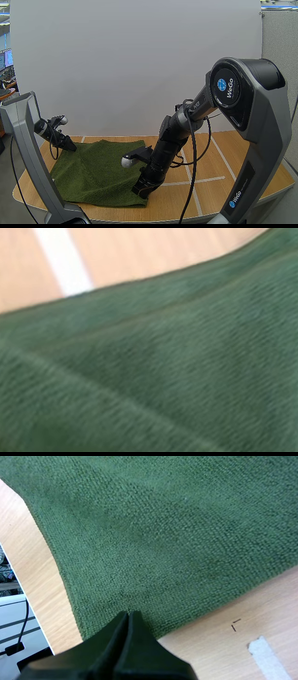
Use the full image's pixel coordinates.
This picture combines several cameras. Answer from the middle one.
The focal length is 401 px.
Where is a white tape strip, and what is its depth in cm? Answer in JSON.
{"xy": [51, 236], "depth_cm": 16.3}
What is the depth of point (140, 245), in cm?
17.4
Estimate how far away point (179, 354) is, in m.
0.160
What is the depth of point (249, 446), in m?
0.158
